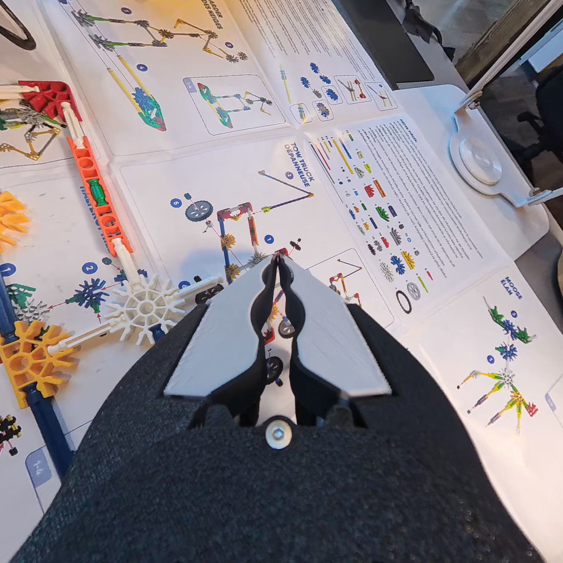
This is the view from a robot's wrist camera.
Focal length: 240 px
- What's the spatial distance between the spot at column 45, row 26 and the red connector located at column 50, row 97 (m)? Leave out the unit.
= 0.065
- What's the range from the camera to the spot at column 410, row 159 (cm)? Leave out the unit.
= 24.1
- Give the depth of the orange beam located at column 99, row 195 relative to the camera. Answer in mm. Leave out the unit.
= 133
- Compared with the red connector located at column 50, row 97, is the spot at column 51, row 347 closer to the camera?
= Yes.
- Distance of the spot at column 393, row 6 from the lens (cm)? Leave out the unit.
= 32.5
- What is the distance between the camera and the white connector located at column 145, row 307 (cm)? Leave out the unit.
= 13.2
